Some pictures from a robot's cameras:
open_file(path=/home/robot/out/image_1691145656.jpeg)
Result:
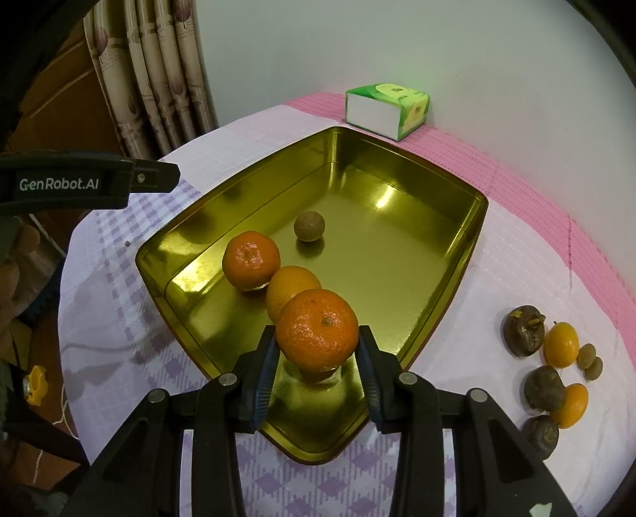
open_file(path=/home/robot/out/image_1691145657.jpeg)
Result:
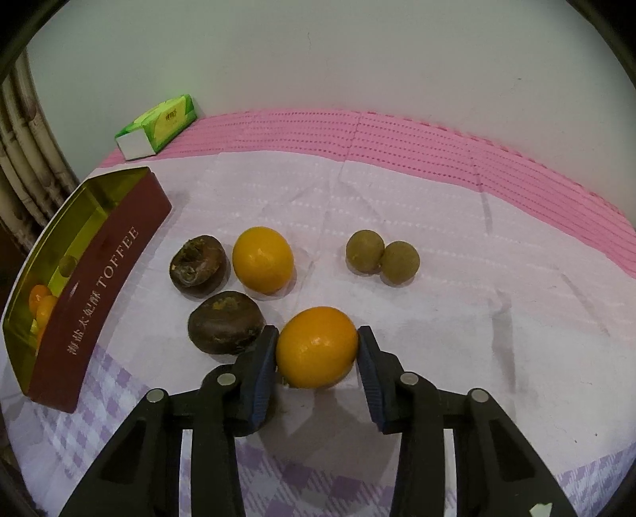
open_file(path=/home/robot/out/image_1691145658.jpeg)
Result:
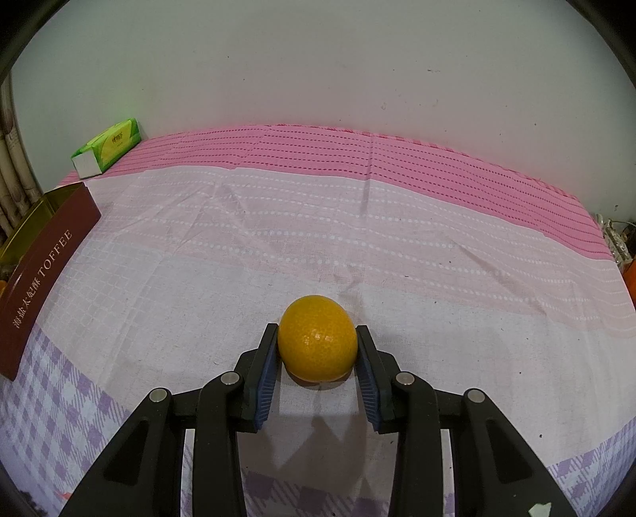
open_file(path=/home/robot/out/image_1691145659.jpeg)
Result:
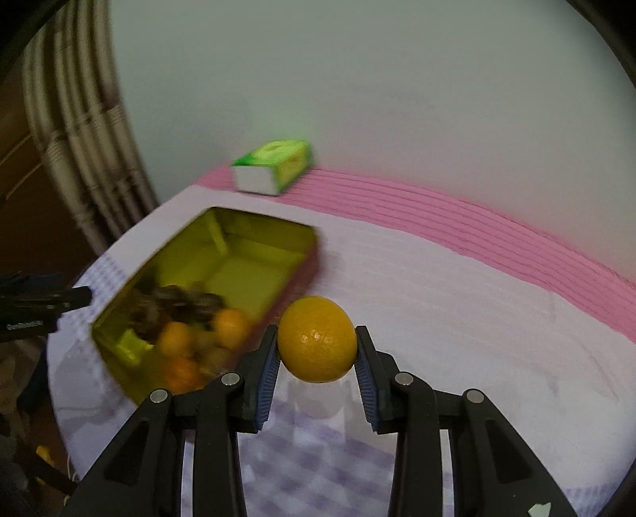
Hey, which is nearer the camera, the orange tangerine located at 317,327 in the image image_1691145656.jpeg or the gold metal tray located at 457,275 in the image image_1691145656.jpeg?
The orange tangerine
